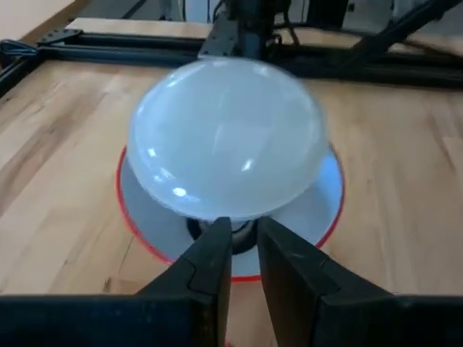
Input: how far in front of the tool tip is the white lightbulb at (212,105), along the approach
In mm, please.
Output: 51 mm
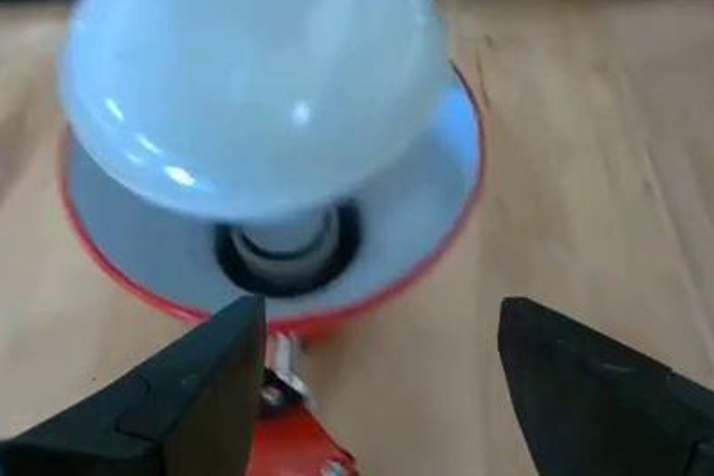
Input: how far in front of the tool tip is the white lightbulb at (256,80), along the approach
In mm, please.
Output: 40 mm
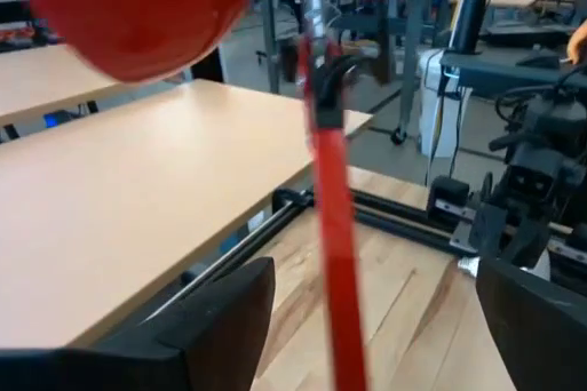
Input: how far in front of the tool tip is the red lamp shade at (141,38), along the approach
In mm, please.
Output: 45 mm
